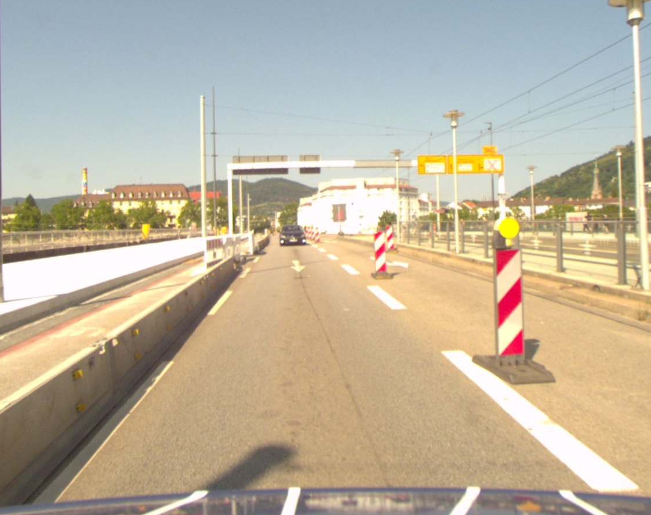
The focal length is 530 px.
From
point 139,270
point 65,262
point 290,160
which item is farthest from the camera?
point 290,160

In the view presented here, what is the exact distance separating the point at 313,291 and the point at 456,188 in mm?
7103

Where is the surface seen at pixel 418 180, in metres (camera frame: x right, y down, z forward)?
(9.40, -8.14, 55.59)

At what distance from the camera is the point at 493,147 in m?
56.1

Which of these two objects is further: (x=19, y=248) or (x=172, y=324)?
(x=19, y=248)

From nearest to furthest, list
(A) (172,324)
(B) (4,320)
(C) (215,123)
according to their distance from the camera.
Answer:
1. (A) (172,324)
2. (B) (4,320)
3. (C) (215,123)

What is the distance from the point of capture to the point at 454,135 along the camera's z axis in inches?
655

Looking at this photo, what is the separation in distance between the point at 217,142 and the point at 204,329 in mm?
33932

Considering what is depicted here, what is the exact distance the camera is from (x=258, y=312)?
31.7ft

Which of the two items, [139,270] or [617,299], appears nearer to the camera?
[617,299]

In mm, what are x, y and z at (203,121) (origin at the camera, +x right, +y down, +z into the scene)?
(-8095, -8731, 33180)

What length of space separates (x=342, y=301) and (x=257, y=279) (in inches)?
190

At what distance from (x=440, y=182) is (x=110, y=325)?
239 ft

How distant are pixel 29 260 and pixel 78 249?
16.1 feet

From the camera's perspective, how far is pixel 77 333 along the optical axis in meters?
8.11

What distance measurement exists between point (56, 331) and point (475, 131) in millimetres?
31029

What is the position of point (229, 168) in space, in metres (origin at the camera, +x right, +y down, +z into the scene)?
(-10.17, -9.19, 53.55)

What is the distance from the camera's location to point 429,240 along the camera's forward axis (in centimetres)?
2340

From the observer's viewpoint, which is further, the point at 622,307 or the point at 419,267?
the point at 419,267

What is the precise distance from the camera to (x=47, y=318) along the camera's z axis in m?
9.64

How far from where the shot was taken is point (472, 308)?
9533 millimetres

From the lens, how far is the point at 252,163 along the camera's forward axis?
53832mm

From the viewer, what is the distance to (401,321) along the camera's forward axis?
8.49 meters
